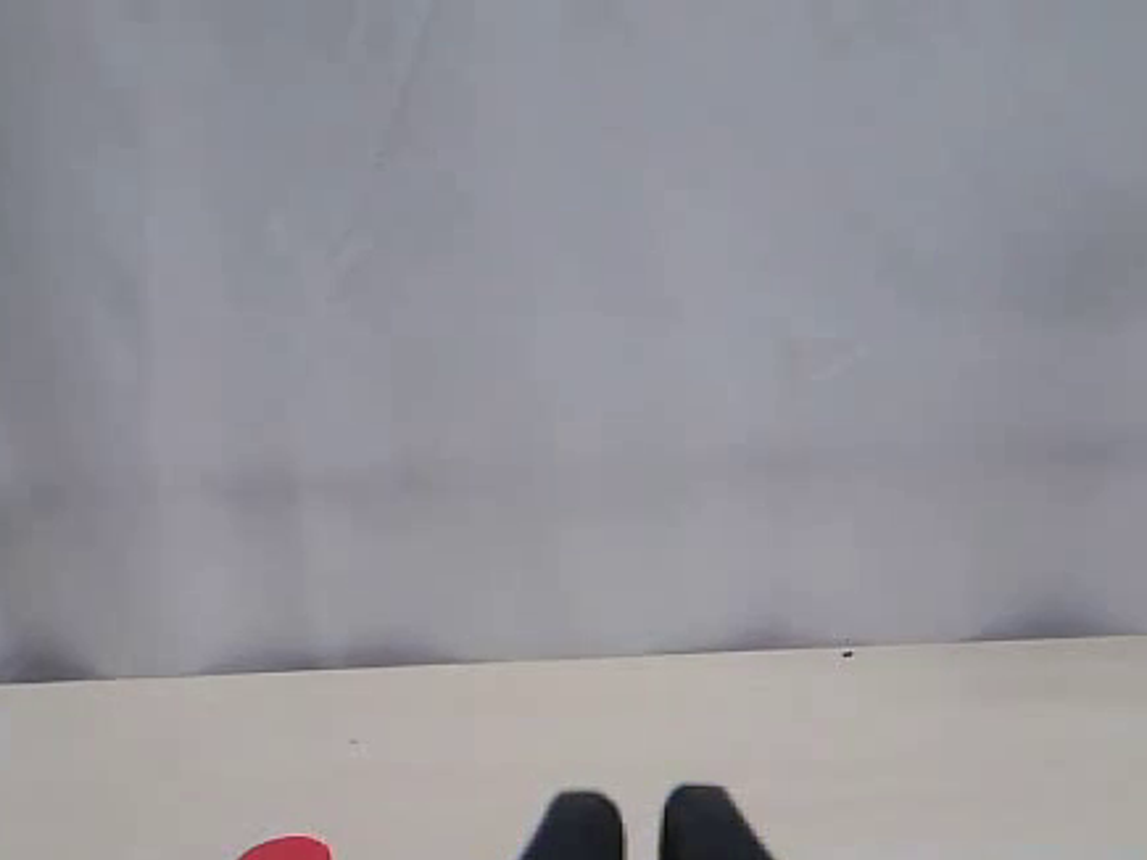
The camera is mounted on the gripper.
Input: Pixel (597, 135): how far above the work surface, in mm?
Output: 284
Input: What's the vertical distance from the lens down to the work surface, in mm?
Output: 305
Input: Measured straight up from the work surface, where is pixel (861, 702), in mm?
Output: 0
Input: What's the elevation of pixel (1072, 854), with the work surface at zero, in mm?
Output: 0
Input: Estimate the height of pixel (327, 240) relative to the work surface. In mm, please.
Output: 239
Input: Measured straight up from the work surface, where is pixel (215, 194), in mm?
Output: 262
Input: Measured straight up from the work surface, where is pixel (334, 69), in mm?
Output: 317
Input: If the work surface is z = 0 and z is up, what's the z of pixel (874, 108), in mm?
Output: 291
